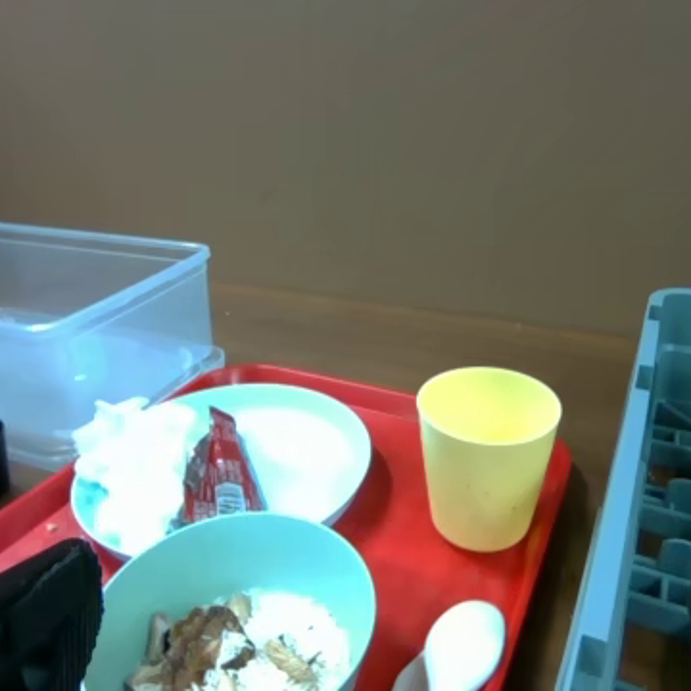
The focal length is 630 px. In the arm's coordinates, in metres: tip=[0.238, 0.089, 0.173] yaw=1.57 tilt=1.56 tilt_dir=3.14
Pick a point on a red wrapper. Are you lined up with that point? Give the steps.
Red wrapper: at (219, 482)
Where the gripper would land if it went straight down: below the picture
Gap right in the picture ≈ -0.104 m
Gap up in the picture ≈ 0.220 m
Picture right, in the arm's axes = (cos(yaw), sin(yaw)) = (cos(1.57), sin(1.57)) = (0.001, 1.000)
Picture up, in the arm's axes = (-sin(yaw), cos(yaw)) = (-1.000, 0.001)
Move = gap right · picture right + gap up · picture up = -0.104 · (0.001, 1.000) + 0.220 · (-1.000, 0.001) = (-0.220, -0.104) m
Target = tip + move = (0.238, 0.089) + (-0.220, -0.104) = (0.018, -0.015) m
Distance to move = √((-0.220)² + (-0.104)²) = 0.243 m
Lined up (within 0.02 m)? 0.243 ≥ 0.02, so no
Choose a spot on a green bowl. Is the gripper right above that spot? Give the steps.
Green bowl: at (237, 553)
Where the gripper would land if it went straight down: below the picture
Gap right in the picture ≈ -0.081 m
Gap up in the picture ≈ 0.166 m
Picture right, in the arm's axes = (cos(yaw), sin(yaw)) = (cos(1.57), sin(1.57)) = (0.001, 1.000)
Picture up, in the arm's axes = (-sin(yaw), cos(yaw)) = (-1.000, 0.001)
Move = gap right · picture right + gap up · picture up = -0.081 · (0.001, 1.000) + 0.166 · (-1.000, 0.001) = (-0.166, -0.081) m
Target = tip + move = (0.238, 0.089) + (-0.166, -0.081) = (0.072, 0.008) m
Distance to move = √((-0.166)² + (-0.081)²) = 0.185 m
Lined up (within 0.02 m)? 0.185 ≥ 0.02, so no
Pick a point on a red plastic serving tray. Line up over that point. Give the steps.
Red plastic serving tray: at (428, 574)
Where the gripper would land if it went straight down: below the picture
Gap right in the picture ≈ 0.016 m
Gap up in the picture ≈ 0.179 m
Picture right, in the arm's axes = (cos(yaw), sin(yaw)) = (cos(1.57), sin(1.57)) = (0.001, 1.000)
Picture up, in the arm's axes = (-sin(yaw), cos(yaw)) = (-1.000, 0.001)
Move = gap right · picture right + gap up · picture up = 0.016 · (0.001, 1.000) + 0.179 · (-1.000, 0.001) = (-0.179, 0.016) m
Target = tip + move = (0.238, 0.089) + (-0.179, 0.016) = (0.059, 0.105) m
Distance to move = √((-0.179)² + 0.016²) = 0.180 m
Lined up already (within 0.02 m)? 0.180 ≥ 0.02, so no
